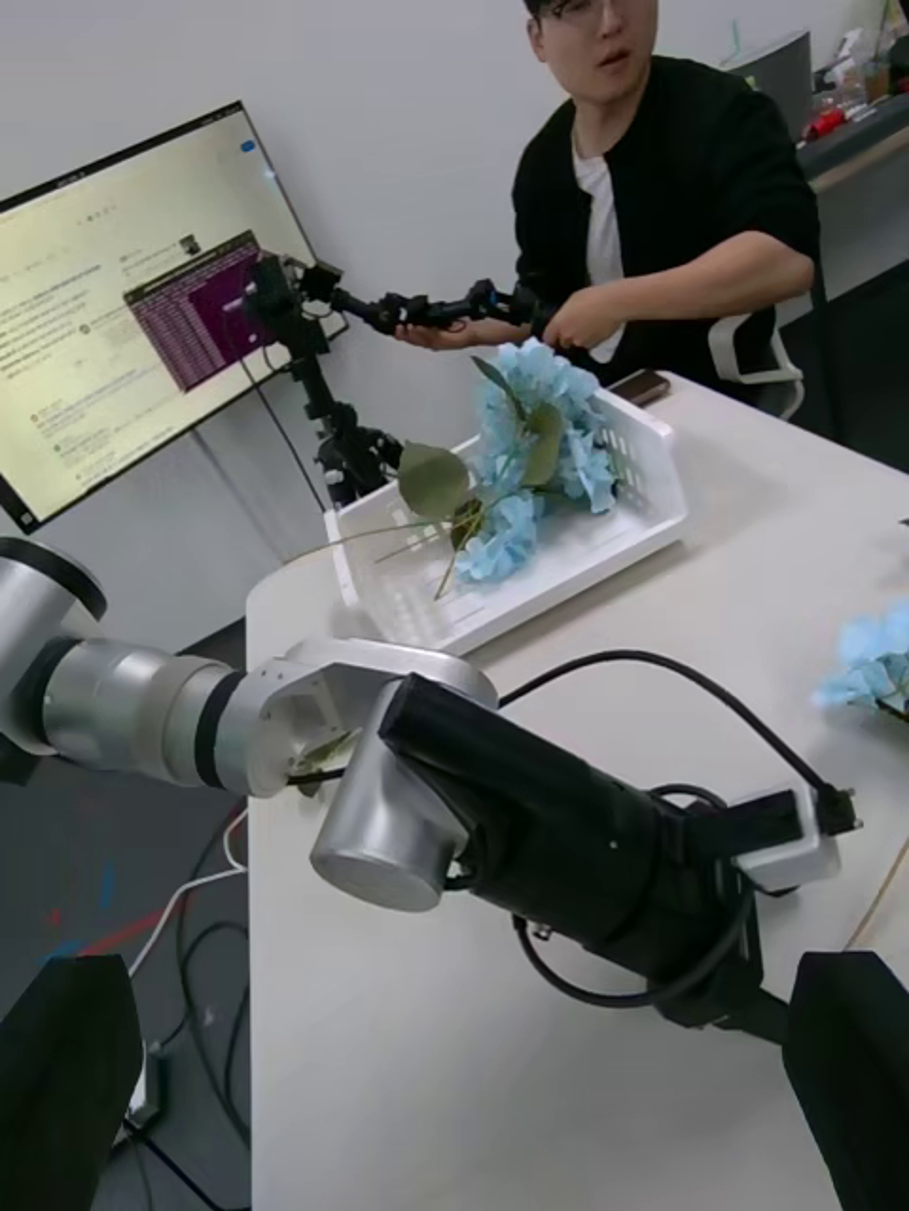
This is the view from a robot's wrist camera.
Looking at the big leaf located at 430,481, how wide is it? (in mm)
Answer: about 90 millimeters
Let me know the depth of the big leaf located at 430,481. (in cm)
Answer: about 92.9 centimeters
